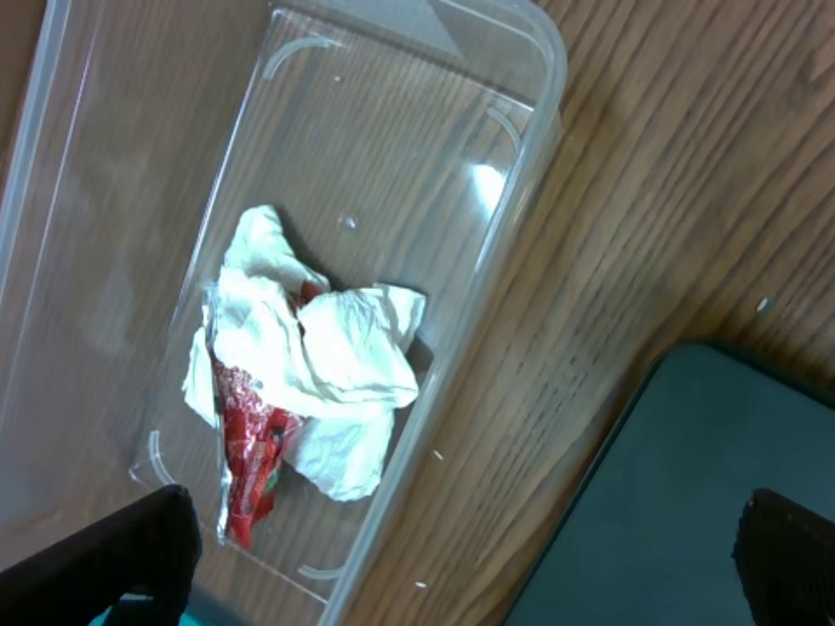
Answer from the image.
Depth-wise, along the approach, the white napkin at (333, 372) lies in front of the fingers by 0.153 metres.
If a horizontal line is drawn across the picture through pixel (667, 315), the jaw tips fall below it.
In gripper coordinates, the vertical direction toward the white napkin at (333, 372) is down.
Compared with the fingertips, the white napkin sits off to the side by 0.062 metres left.
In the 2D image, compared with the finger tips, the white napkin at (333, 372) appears higher.
